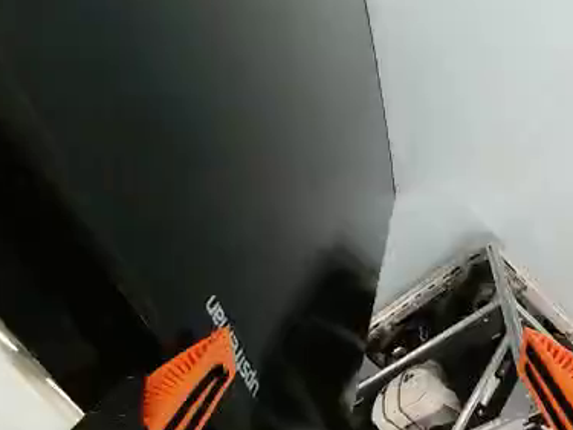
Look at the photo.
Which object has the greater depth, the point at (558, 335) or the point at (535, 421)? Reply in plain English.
The point at (558, 335), by depth.
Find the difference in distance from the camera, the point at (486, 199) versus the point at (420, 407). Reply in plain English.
Roughly 22.2 centimeters.
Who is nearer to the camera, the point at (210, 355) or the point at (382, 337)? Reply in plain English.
The point at (210, 355), it seems.
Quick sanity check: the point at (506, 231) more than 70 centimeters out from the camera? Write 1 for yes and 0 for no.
1
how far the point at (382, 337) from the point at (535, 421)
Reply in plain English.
The distance is about 61.5 centimeters.
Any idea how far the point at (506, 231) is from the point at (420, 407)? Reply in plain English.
Best guess: 50.7 centimeters.
